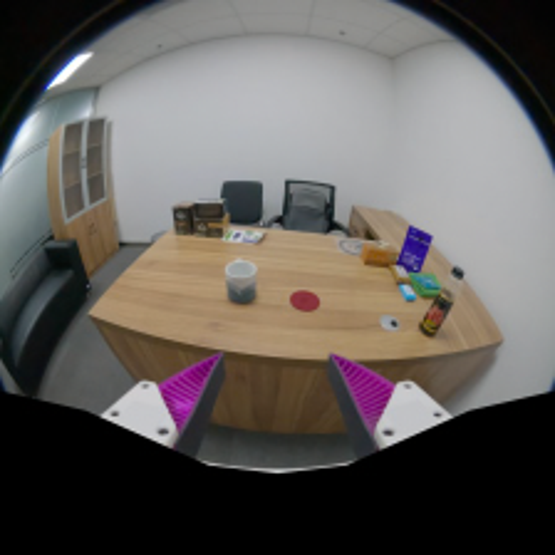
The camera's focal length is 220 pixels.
The distance between the lens and pixel (x=157, y=253) is 0.82 m.
The depth of pixel (x=362, y=348) is 0.51 m.
Given pixel (x=286, y=147) and pixel (x=345, y=454), the farther one from the lens is pixel (x=286, y=147).
The z-distance from the camera to pixel (x=130, y=256) is 2.21 m.
Judging by eye, pixel (x=139, y=209) is 2.14 m from the camera.
The picture puts pixel (x=377, y=105) at a depth of 1.43 m.
The vector from pixel (x=377, y=105) to pixel (x=130, y=256) has a length of 3.26 m.
Between pixel (x=139, y=209) and pixel (x=362, y=348), the distance is 2.71 m.
